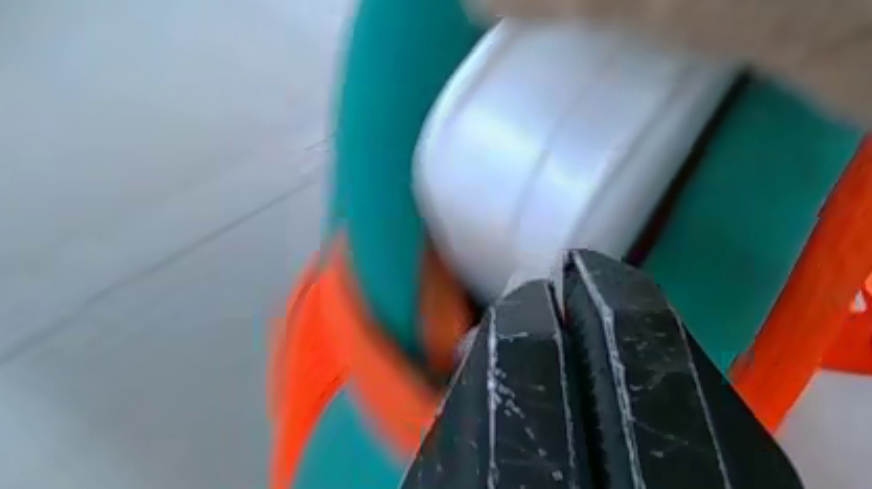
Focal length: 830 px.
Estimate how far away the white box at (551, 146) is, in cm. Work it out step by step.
Physical size ≈ 3.1 cm
Opposite edges: (448, 83), (654, 210)
Apparent size = √((654 − 448)² + (210 − 83)²) = 242 px
Distance from the camera = focal length × physical size / apparent size = 830 × 3.1 / 242 = 10.6 cm
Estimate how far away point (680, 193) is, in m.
0.11
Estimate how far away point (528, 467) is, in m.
0.06
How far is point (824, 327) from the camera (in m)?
0.12
